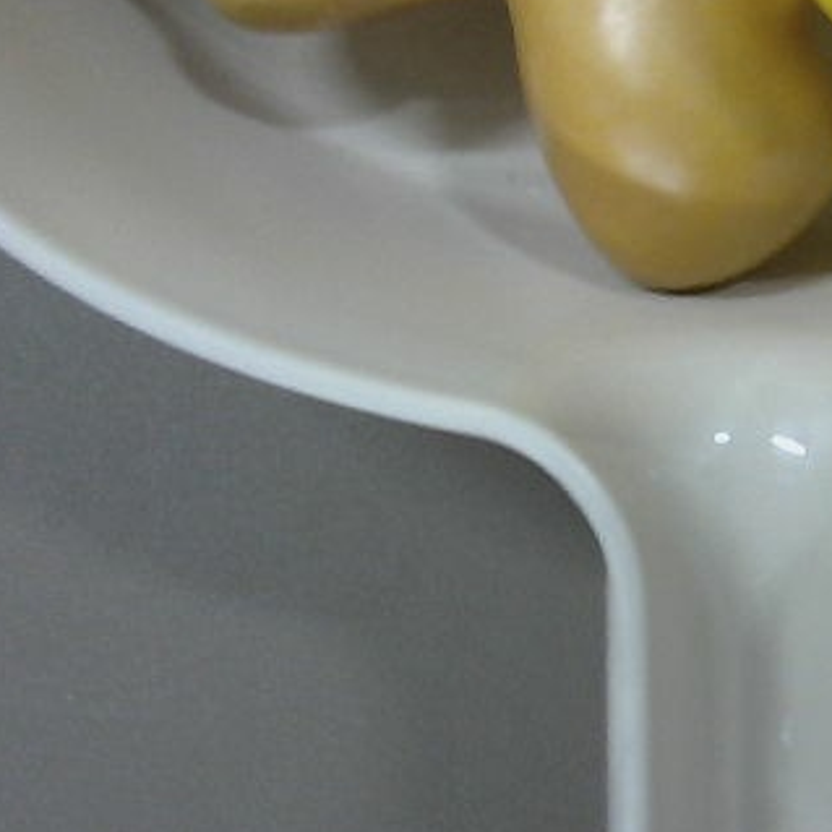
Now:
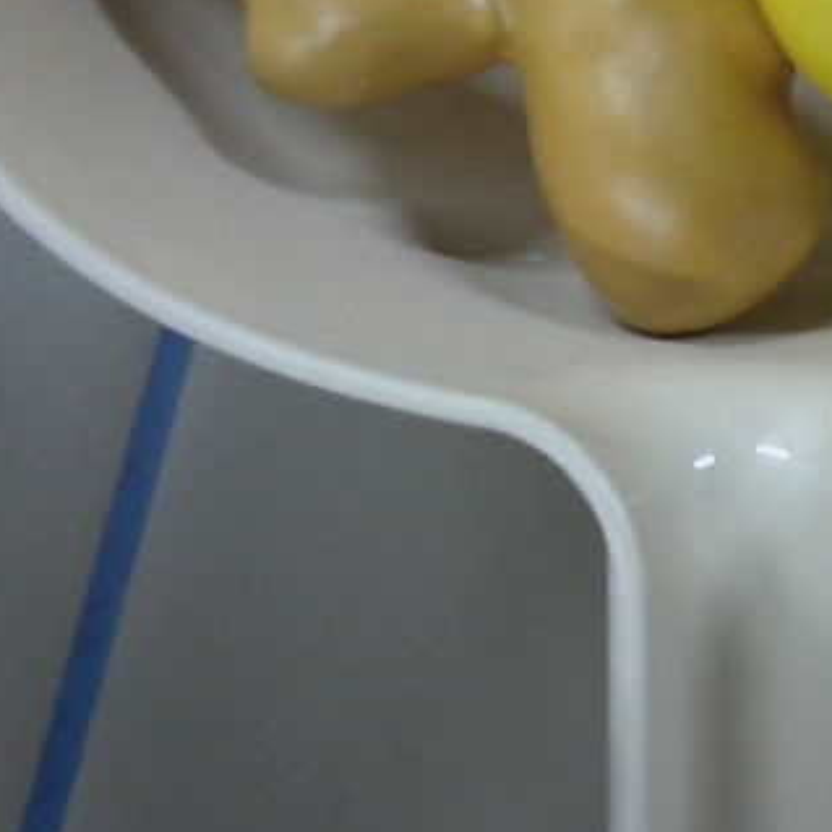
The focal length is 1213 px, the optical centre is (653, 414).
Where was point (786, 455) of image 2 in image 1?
moved
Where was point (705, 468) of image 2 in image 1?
moved
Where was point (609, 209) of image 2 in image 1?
moved
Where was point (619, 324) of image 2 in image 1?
moved
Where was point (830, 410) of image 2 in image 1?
moved
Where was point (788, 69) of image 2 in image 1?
moved
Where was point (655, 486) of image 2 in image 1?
moved
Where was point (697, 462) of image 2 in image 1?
moved
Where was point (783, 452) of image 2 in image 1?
moved
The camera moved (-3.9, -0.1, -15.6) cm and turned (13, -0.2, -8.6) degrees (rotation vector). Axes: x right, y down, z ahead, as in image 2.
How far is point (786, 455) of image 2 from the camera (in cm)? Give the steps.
In image 1: it moved, so can't triangulate
Estimated depth ≈ 14.1 cm
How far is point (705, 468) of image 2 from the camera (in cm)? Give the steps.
In image 1: it moved, so can't triangulate
Estimated depth ≈ 14.1 cm
